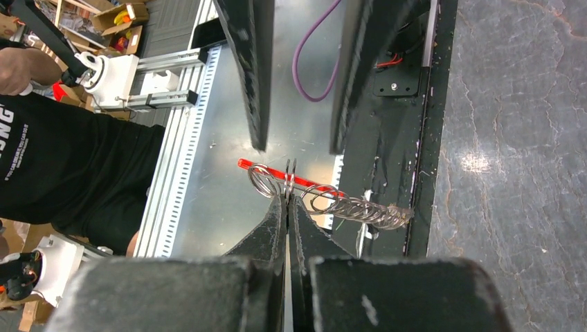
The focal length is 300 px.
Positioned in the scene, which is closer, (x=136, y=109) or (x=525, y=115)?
(x=525, y=115)

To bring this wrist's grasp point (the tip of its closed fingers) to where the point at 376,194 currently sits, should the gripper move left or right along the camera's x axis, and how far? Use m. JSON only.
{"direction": "right", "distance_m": 0.130}

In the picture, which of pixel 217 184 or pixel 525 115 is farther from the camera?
pixel 217 184

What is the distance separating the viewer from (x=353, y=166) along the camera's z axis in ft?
1.584

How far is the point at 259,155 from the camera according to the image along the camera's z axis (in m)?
0.585

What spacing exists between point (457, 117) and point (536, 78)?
0.103 meters

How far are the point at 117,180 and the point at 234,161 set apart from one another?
0.516 meters

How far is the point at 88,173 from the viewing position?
2.802 ft

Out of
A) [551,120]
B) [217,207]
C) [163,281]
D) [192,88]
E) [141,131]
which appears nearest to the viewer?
[163,281]

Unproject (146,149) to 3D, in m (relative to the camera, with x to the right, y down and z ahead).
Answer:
(-0.469, -0.055, 0.954)

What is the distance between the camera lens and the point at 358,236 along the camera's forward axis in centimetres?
45.2

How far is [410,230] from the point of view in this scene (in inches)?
16.86

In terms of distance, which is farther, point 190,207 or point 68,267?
point 68,267

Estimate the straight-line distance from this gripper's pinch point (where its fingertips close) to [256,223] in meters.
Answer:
0.421

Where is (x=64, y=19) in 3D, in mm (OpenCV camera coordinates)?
(-1878, -1211, 2431)

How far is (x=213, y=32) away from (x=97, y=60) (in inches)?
13.21

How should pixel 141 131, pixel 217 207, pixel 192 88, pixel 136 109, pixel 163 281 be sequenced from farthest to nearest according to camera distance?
pixel 141 131 → pixel 136 109 → pixel 192 88 → pixel 217 207 → pixel 163 281

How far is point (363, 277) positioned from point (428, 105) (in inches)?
19.21

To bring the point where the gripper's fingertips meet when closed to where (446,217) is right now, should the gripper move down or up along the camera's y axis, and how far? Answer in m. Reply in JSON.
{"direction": "down", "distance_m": 0.052}

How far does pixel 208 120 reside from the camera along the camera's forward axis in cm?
68.0

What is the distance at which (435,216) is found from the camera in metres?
0.412

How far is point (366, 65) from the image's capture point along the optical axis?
0.315ft

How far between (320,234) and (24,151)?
948 mm

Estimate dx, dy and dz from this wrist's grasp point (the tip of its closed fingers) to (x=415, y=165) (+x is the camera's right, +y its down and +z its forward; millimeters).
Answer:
(184, -19, 289)

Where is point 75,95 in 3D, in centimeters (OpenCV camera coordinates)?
(-159.4, -52.8, 217.6)

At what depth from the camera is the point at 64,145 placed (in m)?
0.802

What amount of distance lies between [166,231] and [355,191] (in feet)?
1.445
